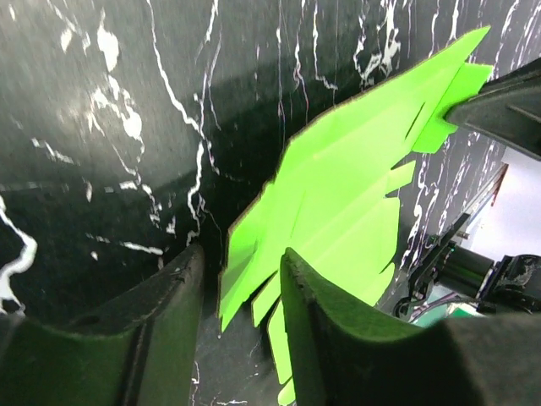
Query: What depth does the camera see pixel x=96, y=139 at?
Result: Estimated at 10.0 centimetres.
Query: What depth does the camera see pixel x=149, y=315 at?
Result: Estimated at 7.4 centimetres.
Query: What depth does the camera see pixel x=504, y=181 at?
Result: Estimated at 71.7 centimetres.
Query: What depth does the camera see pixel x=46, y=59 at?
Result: Estimated at 8.3 centimetres.
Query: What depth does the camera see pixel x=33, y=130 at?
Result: Estimated at 8.7 centimetres.
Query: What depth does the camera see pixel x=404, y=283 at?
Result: Estimated at 45.6 centimetres.
